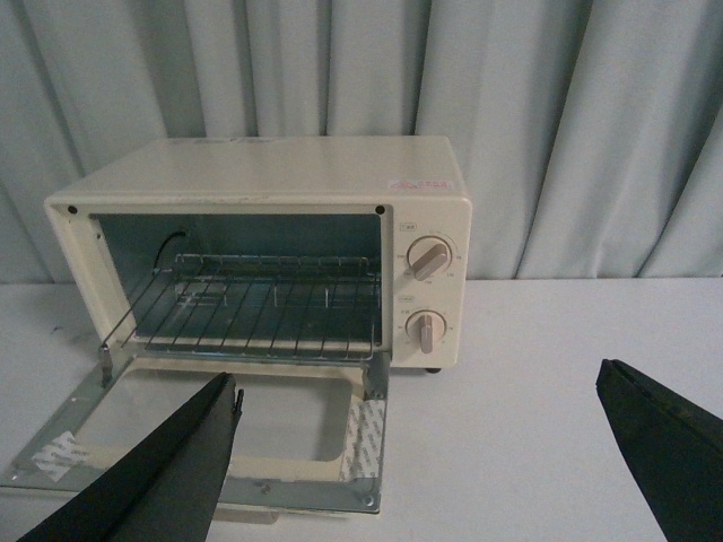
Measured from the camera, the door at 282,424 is 41.7 centimeters away.
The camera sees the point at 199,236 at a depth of 57.3 centimeters.
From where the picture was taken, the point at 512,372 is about 47.2 centimeters away.
